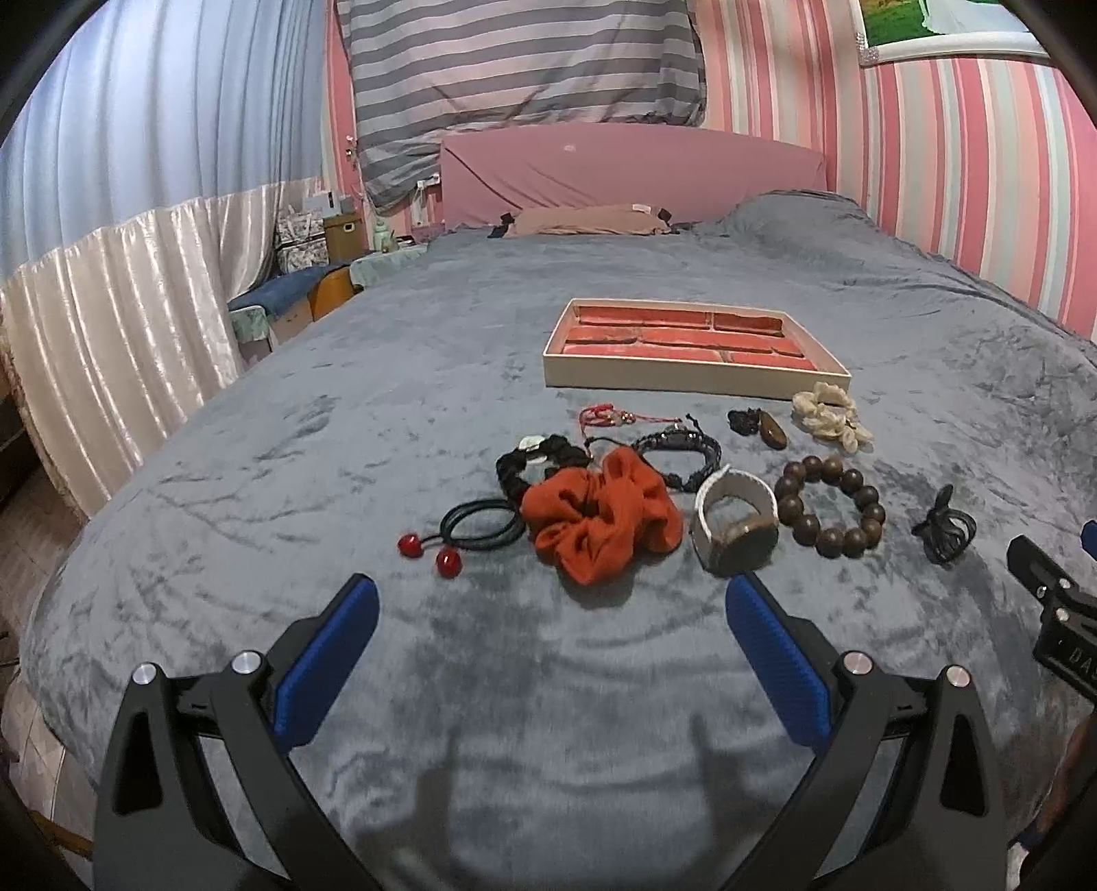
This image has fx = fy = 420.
Question: so where's the ribbed orange fabric scrunchie relative to the camera? x, y, z please, in inches, axes x right, y up, z backward.
Answer: (0.7, -1.8, -8.8)

